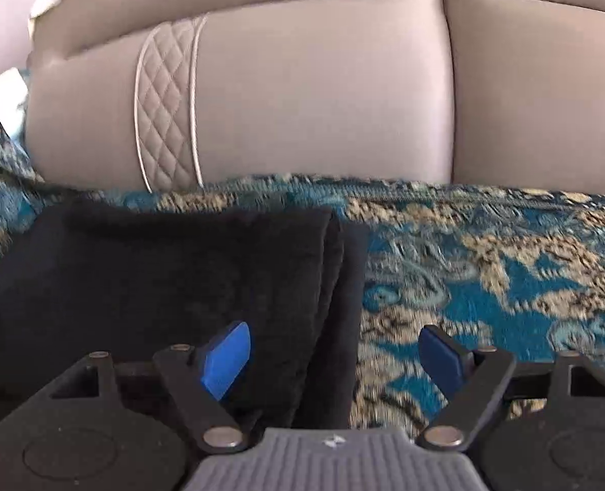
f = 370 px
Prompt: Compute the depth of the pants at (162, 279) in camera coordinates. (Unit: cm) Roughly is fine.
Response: 22

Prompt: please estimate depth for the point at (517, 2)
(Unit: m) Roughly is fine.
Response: 0.31

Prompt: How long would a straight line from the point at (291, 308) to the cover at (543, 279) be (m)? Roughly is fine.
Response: 0.16

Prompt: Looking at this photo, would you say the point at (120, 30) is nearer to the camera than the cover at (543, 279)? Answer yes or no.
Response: No

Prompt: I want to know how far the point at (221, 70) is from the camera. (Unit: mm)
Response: 376

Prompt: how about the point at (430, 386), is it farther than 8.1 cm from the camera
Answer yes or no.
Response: Yes

